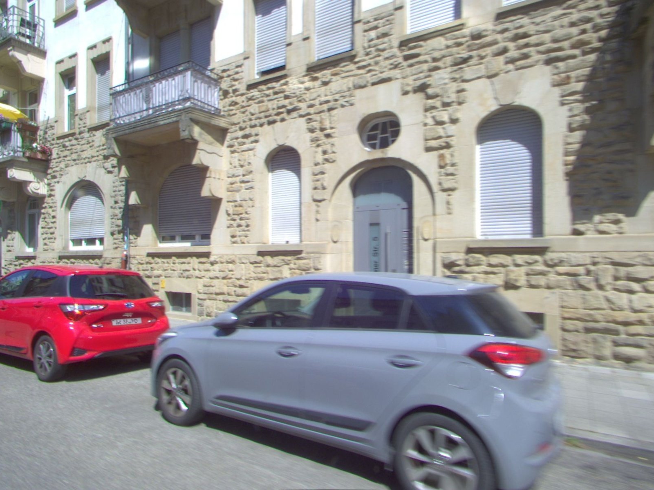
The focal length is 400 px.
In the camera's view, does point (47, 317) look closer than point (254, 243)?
Yes

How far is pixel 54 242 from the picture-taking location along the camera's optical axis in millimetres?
13249

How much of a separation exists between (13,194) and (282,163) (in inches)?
457

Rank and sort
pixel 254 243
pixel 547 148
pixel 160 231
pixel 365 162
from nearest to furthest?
pixel 547 148
pixel 365 162
pixel 254 243
pixel 160 231

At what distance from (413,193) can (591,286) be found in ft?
10.3

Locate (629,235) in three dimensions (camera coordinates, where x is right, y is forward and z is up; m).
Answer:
(4.15, 5.51, 0.13)

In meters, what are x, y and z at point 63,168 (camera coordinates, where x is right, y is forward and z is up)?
(-8.50, 13.01, 2.38)

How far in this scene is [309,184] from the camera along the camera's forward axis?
818cm

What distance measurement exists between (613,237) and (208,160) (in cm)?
766

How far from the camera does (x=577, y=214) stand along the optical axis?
230 inches

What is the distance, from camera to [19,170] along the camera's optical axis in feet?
42.1

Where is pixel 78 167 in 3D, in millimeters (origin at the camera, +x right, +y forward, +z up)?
(-7792, 12599, 2323)

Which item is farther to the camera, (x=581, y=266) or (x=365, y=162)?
(x=365, y=162)

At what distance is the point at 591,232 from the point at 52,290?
7.58 m

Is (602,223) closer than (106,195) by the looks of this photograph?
Yes

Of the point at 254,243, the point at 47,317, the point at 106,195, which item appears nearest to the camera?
the point at 47,317

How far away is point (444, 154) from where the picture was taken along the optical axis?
6832mm

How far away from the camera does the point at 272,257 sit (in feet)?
28.1

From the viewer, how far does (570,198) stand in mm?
5884

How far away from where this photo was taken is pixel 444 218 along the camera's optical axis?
6.83 meters

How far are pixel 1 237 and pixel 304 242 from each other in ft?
47.5

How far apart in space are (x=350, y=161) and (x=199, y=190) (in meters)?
4.41

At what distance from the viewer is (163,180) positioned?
10750 mm
